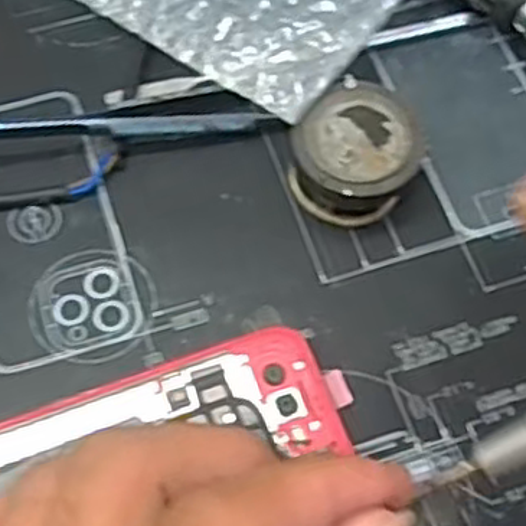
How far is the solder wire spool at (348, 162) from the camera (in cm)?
27.5
